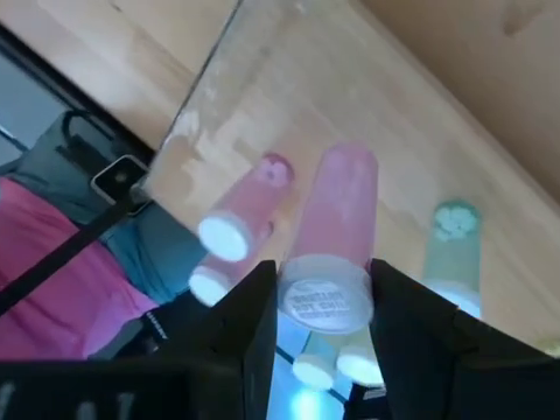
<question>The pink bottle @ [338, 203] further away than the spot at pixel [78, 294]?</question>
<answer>No.</answer>
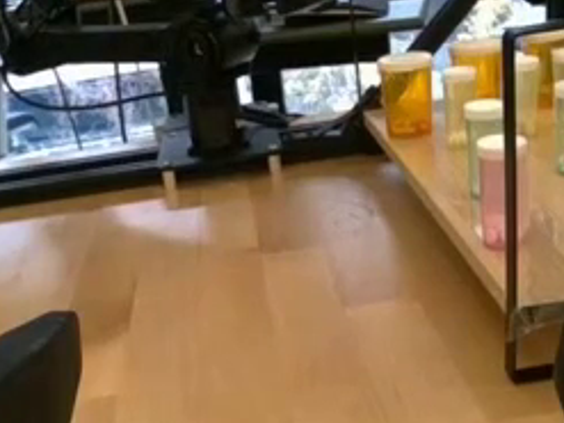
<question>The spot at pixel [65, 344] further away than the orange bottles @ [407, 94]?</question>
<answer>No.</answer>
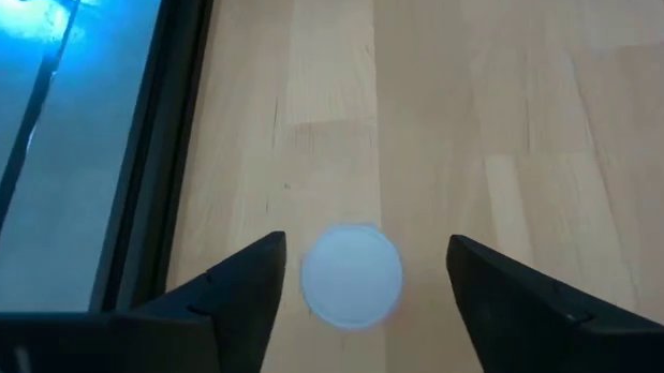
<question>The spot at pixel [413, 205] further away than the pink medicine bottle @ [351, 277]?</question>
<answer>Yes.</answer>
